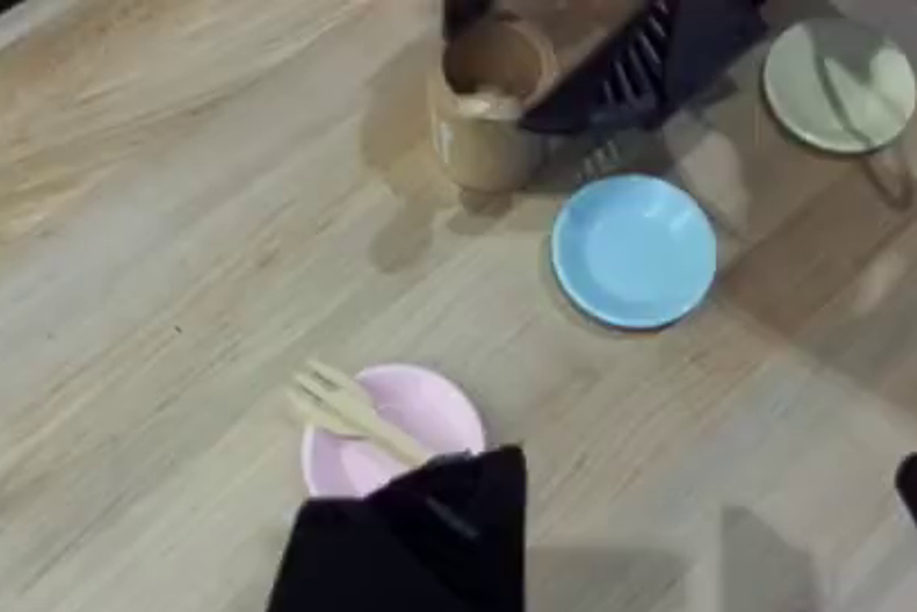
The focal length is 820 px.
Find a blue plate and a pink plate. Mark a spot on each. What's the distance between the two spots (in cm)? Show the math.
Blue plate: at (633, 247), depth ≈ 40.0 cm
Pink plate: at (423, 403), depth ≈ 36.8 cm
Difference in the image plane ≈ 12.4 cm
Depth difference = 40.0 − 36.8 = 3.2 cm
Straight-line distance = √(difference in the image plane² + depth difference²) = √(12.4² + 3.2²) = 12.8 cm
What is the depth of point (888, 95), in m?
0.429
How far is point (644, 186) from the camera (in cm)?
40.1
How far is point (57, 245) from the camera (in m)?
0.382
